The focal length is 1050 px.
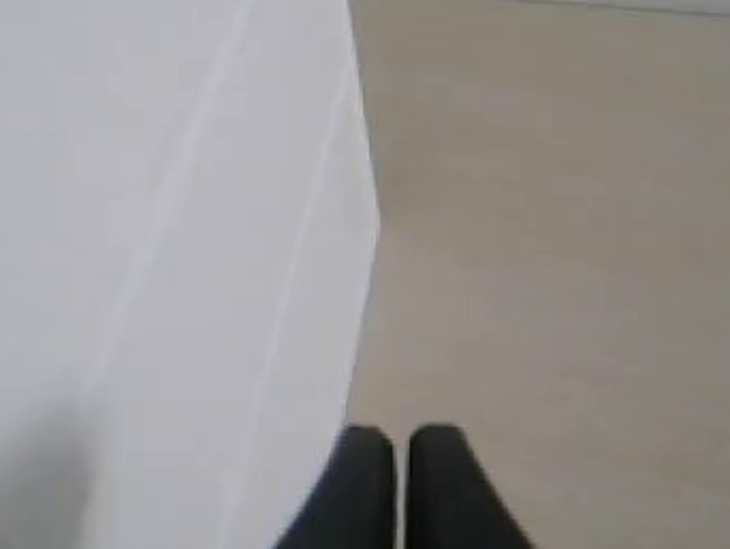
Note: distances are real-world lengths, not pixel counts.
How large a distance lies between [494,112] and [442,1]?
92mm

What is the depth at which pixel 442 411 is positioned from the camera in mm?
328

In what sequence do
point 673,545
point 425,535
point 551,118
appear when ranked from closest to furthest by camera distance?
point 425,535 → point 673,545 → point 551,118

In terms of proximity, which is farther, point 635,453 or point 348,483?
point 635,453

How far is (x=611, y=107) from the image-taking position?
42.3 cm

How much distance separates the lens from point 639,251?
36.5cm

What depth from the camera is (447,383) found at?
13.23 inches

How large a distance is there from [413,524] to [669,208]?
305 millimetres

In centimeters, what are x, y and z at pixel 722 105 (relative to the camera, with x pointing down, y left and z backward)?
(-6.8, -14.4, -41.6)

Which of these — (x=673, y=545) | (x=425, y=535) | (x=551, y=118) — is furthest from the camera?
(x=551, y=118)

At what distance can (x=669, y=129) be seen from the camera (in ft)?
1.346

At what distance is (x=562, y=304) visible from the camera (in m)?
0.352

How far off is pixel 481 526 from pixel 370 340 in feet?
0.850

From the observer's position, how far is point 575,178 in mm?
396

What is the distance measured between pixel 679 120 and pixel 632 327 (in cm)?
11.3

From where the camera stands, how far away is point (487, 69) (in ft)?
1.484

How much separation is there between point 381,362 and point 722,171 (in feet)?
0.497

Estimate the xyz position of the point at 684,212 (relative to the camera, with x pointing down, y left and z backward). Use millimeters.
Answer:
(-22, -115, -376)

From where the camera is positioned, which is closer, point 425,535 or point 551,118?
point 425,535

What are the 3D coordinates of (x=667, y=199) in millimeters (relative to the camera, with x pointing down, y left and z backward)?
(-27, -111, -382)

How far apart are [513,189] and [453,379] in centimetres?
9.3

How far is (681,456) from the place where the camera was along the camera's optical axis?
0.305m
